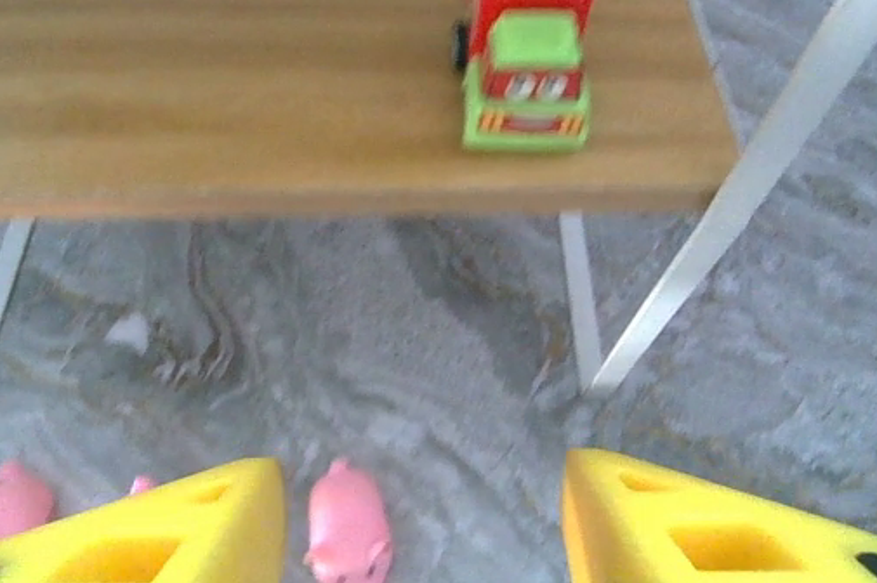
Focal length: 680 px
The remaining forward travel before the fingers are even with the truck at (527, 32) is 8.8 centimetres.
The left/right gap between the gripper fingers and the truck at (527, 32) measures 2.4 centimetres right.
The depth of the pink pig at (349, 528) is 25.0 centimetres.
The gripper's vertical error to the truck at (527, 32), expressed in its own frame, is 4.7 centimetres up.
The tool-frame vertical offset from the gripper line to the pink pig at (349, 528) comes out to 13.5 centimetres down.
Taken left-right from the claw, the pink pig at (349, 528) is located 2.5 centimetres left.
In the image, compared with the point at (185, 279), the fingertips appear lower.
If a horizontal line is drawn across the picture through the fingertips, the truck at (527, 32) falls above it.
